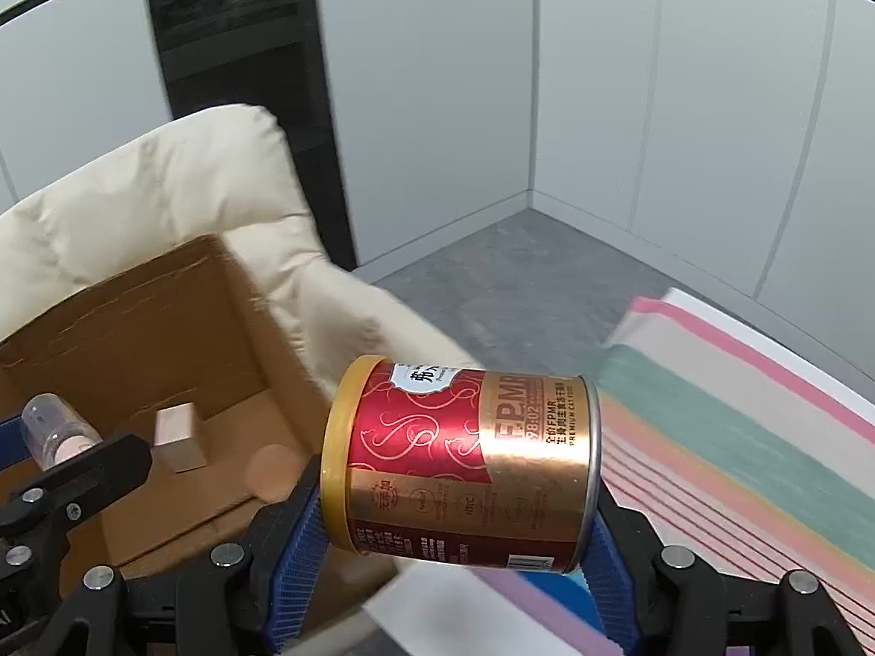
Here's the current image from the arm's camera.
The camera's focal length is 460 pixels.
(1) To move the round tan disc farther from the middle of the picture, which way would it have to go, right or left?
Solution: Left.
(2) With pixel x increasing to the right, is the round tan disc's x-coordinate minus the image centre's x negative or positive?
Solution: Negative.
